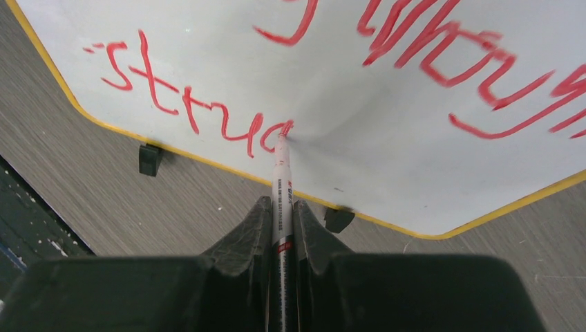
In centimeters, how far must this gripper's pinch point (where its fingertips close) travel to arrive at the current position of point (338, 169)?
5.9

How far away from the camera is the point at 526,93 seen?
0.374 ft

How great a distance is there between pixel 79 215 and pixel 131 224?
0.050m

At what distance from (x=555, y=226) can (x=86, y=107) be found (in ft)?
1.302

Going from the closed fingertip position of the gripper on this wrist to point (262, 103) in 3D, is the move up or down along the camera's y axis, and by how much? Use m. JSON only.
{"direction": "up", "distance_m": 0.054}

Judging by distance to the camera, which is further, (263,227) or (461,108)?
(461,108)

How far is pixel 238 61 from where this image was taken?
14.1 cm

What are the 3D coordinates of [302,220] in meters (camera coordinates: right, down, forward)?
(0.005, 0.019, 0.110)

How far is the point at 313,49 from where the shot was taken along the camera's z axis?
125 millimetres

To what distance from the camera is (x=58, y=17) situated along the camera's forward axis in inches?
5.85

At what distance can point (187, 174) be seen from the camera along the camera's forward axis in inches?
10.44

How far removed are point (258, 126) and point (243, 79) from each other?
0.116 ft

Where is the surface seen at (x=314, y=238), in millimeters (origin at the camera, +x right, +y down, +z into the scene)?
(8, 21, 93)

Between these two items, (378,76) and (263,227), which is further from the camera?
(378,76)

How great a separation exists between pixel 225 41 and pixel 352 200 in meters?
0.141

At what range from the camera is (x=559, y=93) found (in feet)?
0.363

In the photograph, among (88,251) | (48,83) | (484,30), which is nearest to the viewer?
(484,30)

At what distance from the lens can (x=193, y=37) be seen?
13.6 cm

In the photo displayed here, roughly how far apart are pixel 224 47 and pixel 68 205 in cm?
24.2

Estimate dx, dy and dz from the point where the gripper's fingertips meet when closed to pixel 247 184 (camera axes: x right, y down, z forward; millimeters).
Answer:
(-34, -5, 116)

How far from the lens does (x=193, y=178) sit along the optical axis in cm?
26.6

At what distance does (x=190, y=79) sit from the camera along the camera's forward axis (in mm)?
160

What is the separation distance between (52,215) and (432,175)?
327 mm

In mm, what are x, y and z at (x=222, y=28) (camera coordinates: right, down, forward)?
(-29, -61, 128)

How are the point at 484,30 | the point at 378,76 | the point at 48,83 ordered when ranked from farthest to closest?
the point at 48,83 > the point at 378,76 > the point at 484,30

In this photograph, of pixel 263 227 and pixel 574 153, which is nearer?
pixel 263 227

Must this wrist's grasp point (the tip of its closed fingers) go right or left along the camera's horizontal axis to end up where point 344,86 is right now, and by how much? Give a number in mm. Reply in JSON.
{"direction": "right", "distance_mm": 28}
